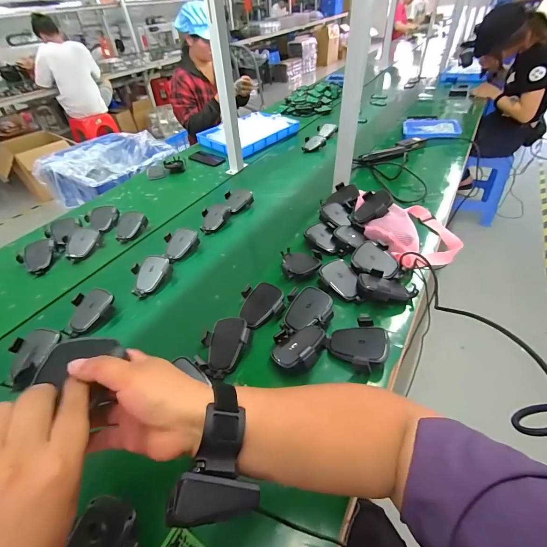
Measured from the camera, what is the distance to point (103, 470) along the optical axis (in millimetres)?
546

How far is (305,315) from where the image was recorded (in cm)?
58.5

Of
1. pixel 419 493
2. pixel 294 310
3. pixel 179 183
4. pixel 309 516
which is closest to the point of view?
pixel 419 493

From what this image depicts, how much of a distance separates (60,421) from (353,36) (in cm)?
90.5

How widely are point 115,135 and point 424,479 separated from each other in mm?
1872

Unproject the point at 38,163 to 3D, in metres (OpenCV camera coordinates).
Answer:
(-1.069, -0.504, 1.290)

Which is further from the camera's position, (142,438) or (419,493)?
(142,438)

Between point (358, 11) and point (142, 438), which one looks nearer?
point (142, 438)

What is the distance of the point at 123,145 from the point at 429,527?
1.846 meters

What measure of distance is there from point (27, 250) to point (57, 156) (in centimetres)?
89.6

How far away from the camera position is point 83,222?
0.894 meters

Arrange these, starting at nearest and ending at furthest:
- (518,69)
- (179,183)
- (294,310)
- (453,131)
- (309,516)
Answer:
(309,516) → (294,310) → (179,183) → (453,131) → (518,69)

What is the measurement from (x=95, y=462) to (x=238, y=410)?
1.525ft

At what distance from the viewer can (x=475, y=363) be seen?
128.5 cm

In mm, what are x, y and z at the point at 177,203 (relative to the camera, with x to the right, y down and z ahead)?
(-333, -244, 992)

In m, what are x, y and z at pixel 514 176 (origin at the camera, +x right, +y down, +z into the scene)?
(1.449, -0.588, 1.760)

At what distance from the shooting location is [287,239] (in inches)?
31.94

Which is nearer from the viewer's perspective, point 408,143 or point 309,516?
point 309,516

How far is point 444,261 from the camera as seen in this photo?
715 mm

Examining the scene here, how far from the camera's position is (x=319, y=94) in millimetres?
1740

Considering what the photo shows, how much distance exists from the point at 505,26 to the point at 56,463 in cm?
217.3

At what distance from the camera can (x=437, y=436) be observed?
255 millimetres

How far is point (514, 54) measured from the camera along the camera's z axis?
141.9 cm
